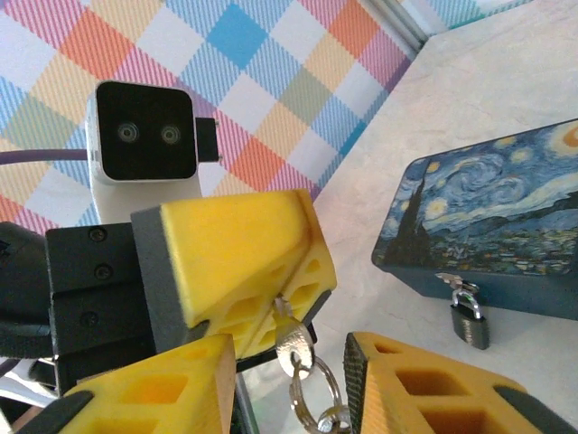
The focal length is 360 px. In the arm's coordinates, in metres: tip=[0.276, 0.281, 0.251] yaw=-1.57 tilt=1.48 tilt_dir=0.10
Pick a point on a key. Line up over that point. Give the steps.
Key: at (288, 341)
Going straight down, the gripper lands at: (290, 352)
Error right in the image: about -0.003 m
Error up in the image: about 0.006 m
Image right, in the arm's axes = (cos(yaw), sin(yaw)) = (cos(-1.57), sin(-1.57)) = (0.001, -1.000)
Image up, in the arm's axes = (-sin(yaw), cos(yaw)) = (1.000, 0.001)
Move = error right * image right + error up * image up = -0.003 * (0.001, -1.000) + 0.006 * (1.000, 0.001) = (0.006, 0.003) m
New position = tip + move = (0.276, 0.281) + (0.006, 0.003) = (0.282, 0.284) m
Length of the move = sqrt(0.006^2 + 0.003^2) = 0.007 m
Lined up before the move (within 0.02 m)? 0.007 < 0.02, so yes
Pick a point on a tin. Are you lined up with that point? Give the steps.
Tin: at (488, 217)
Going straight down, the gripper lands at: (290, 352)
Error right in the image: about 0.050 m
Error up in the image: about 0.167 m
Image right, in the arm's axes = (cos(yaw), sin(yaw)) = (cos(-1.57), sin(-1.57)) = (0.001, -1.000)
Image up, in the arm's axes = (-sin(yaw), cos(yaw)) = (1.000, 0.001)
Move = error right * image right + error up * image up = 0.050 * (0.001, -1.000) + 0.167 * (1.000, 0.001) = (0.167, -0.050) m
New position = tip + move = (0.276, 0.281) + (0.167, -0.050) = (0.443, 0.231) m
Length of the move = sqrt(0.167^2 + (-0.050)^2) = 0.174 m
Lined up (within 0.02 m)? 0.174 >= 0.02, so no
